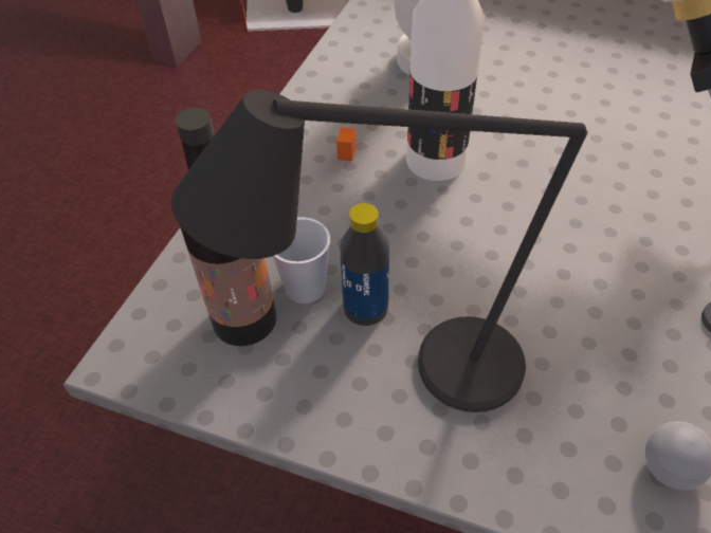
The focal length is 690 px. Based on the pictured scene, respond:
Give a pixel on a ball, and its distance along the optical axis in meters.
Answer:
[680, 455], 0.646 meters

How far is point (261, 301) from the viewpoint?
30.43 inches

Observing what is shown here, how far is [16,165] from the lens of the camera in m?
2.368

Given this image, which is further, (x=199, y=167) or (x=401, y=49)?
(x=401, y=49)

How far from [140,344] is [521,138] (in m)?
0.619

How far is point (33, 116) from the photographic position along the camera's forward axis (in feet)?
8.302

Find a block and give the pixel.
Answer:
(346, 144)

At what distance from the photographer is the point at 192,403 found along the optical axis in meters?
0.768

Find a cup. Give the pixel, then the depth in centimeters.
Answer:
(306, 274), 79.6 centimeters

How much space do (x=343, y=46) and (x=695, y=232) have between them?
2.158 feet

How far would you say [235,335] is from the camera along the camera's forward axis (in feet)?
2.616

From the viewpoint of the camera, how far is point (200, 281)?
29.12 inches

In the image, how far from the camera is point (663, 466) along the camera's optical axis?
65.5cm

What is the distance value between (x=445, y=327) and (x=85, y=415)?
1.280 meters

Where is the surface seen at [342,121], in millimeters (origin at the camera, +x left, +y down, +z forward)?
(9, -95, 453)

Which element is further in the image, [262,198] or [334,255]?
[334,255]

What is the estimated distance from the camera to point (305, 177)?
99.4cm

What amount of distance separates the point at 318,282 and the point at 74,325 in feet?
4.410

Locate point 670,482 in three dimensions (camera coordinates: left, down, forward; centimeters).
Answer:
(-30.9, 21.2, 65.8)
